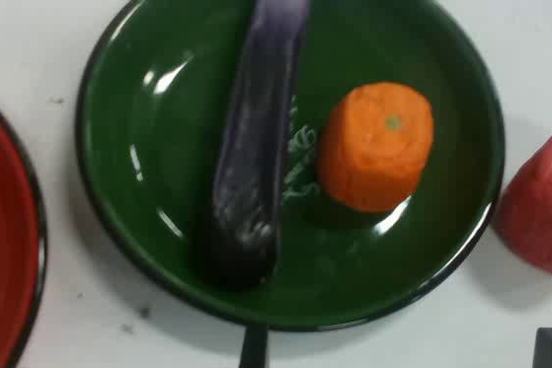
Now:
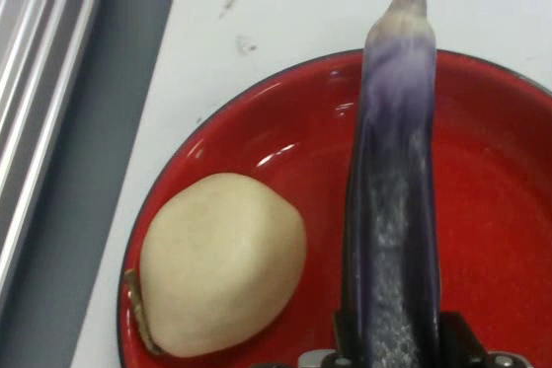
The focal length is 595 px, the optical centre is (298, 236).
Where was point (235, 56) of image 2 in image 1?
out of view
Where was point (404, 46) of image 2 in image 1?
out of view
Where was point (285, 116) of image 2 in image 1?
out of view
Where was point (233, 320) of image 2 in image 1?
out of view
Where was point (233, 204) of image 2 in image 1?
out of view
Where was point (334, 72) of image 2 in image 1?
out of view
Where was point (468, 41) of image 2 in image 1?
out of view
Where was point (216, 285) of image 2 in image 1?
out of view
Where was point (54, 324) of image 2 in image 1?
out of view
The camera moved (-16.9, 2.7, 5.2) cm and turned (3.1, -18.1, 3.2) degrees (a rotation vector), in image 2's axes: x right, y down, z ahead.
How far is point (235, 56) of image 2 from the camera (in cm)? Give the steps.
In image 1: out of view, so can't triangulate
Estimated depth ≈ 36.9 cm
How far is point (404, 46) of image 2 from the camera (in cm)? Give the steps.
In image 1: out of view, so can't triangulate
Estimated depth ≈ 19.4 cm
